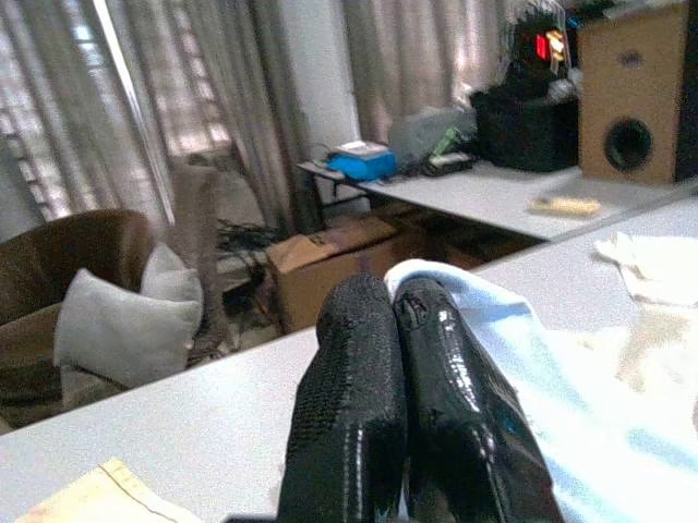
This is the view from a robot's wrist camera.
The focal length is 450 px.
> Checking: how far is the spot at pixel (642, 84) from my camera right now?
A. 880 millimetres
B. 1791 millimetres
A. 880 millimetres
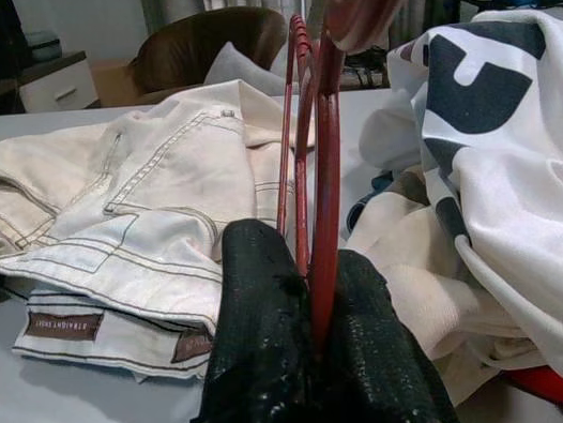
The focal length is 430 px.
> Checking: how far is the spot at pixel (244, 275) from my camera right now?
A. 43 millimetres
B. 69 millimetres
B. 69 millimetres
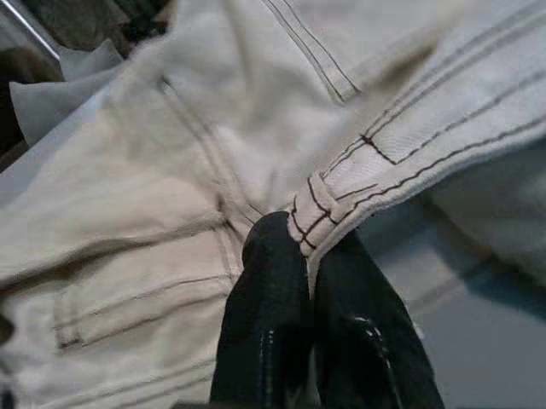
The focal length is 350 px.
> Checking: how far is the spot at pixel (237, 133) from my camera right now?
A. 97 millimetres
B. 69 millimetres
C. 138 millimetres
C. 138 millimetres
